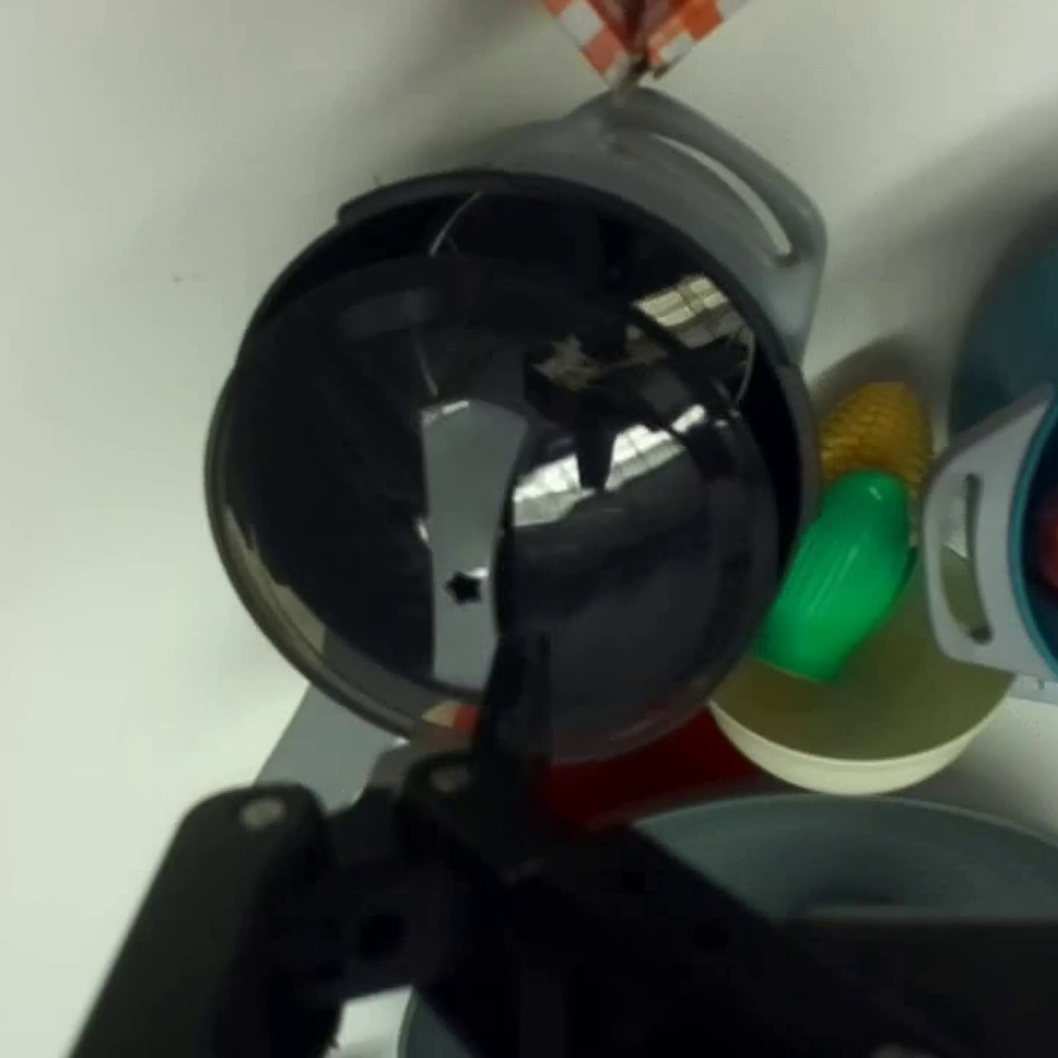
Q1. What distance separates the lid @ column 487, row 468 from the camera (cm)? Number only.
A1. 18.7

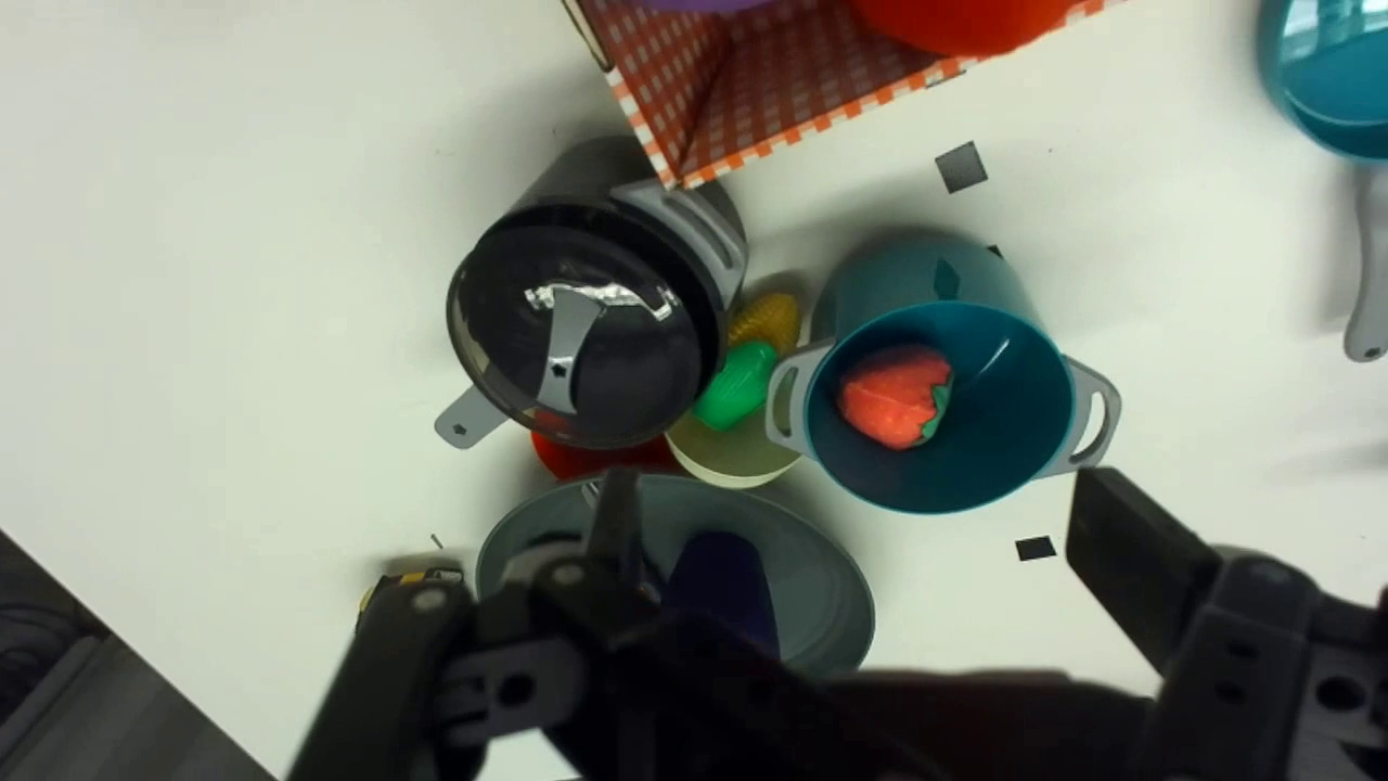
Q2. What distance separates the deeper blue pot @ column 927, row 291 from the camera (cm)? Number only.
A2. 32.5

